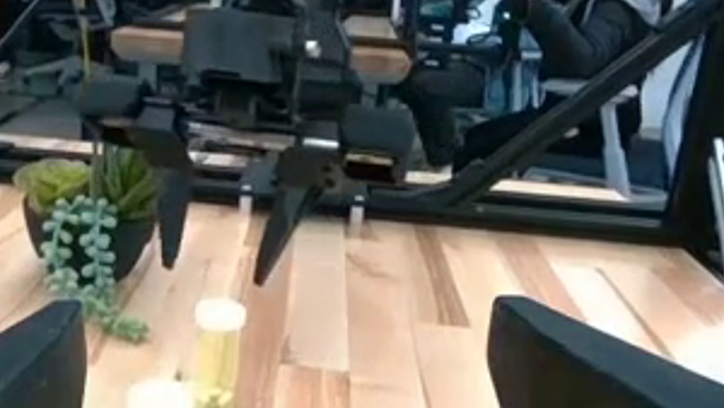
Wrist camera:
Prompt: If you measured from the camera, how much farther would the spot at pixel (611, 213) be than the spot at pixel (100, 211), in millimeters? Roughly is fine. Digits only.
Response: 303

Prompt: Which is closer: the spot at pixel (97, 182), the spot at pixel (10, 344)?
Response: spot at pixel (10, 344)

Prompt: Looking at this photo, what's the depth of the spot at pixel (401, 307), in millimeters? Roughly is fine. Digits only.
Response: 597

Prompt: How far back from the lens is the spot at pixel (640, 368), in millimeters? Roughly is fine. Digits only.
Response: 86

Prompt: How far is the spot at pixel (32, 182) from where the picture was taken, in millimeters? Roughly is fine. Digits only.
Response: 541

Prompt: If I drew a straight line from the spot at pixel (97, 182) to the spot at pixel (32, 182), how long would it be, in millimeters? Roughly is fine. Digits only.
Response: 53

